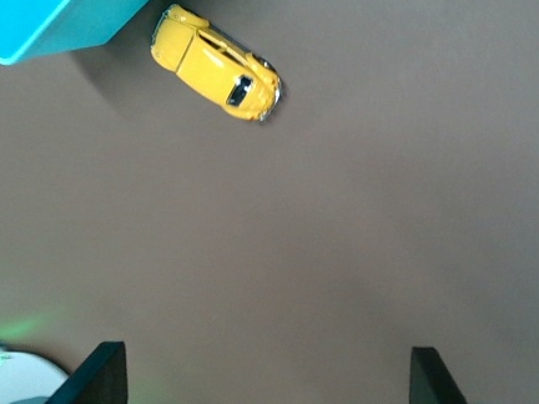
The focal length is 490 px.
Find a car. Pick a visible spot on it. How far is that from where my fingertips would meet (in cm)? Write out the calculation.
Where the fingertips would meet: pixel (269, 372), depth ≈ 16.4 cm
Car: pixel (215, 79), depth ≈ 35.2 cm
Ahead = object depth − fingertip depth = 35.2 − 16.4 = 18.8 cm
Right of the fingertips ≈ -5.1 cm
Down from the fingertips ≈ -14.3 cm
Total distance = √(ahead² + right² + down²) = √(18.8² + (-5.1)² + (-14.3)²) = 24.2 cm
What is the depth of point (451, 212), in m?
0.372
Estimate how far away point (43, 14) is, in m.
0.371
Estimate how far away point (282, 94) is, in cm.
38.0
